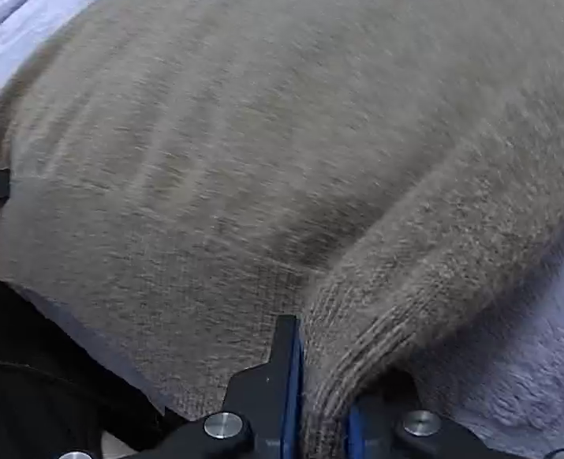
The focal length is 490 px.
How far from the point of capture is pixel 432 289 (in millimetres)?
99

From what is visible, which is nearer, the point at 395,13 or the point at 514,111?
the point at 514,111

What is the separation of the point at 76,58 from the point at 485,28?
0.811 feet

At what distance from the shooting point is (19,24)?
21.55 inches

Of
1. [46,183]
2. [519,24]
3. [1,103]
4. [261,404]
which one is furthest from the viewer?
[1,103]

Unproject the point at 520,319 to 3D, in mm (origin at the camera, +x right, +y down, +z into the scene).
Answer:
(53, 21, 98)

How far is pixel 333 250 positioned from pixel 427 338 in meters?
0.035

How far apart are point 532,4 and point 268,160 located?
100 mm

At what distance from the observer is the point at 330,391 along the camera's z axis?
9.7 centimetres

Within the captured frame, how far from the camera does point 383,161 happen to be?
0.404 ft

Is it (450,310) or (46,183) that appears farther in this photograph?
(46,183)

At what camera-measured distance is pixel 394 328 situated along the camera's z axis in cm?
9.9

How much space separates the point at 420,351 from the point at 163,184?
0.347 ft

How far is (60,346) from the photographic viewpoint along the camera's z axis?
30.9 centimetres

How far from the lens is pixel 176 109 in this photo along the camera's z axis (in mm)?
181

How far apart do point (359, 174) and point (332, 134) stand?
18 millimetres

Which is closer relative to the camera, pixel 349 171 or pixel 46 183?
pixel 349 171

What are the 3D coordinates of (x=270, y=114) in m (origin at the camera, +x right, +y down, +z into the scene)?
(-0.004, -0.037, 0.154)

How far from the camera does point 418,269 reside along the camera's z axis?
0.336ft

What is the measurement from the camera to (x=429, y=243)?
0.104 m

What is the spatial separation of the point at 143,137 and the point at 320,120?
0.079m

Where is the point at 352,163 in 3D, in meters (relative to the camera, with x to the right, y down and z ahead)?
(0.019, -0.017, 0.127)

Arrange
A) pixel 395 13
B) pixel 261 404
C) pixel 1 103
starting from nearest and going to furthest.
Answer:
pixel 261 404, pixel 395 13, pixel 1 103
